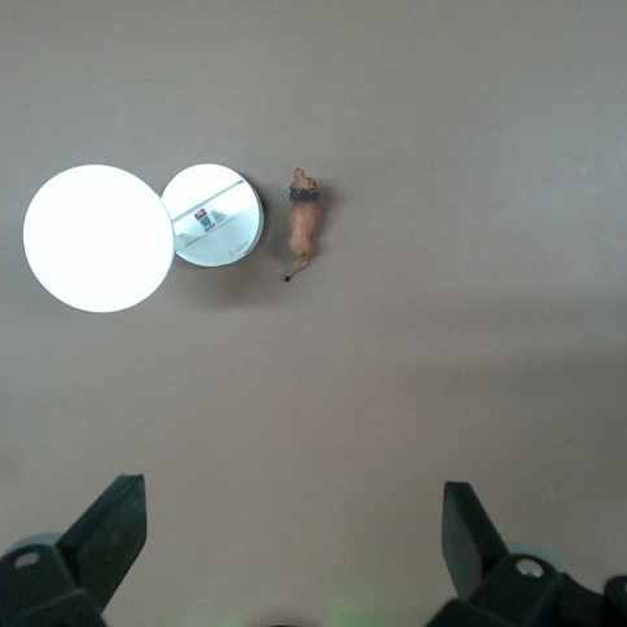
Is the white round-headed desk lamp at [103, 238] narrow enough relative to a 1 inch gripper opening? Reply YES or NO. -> NO
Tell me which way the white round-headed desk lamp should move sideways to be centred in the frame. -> right
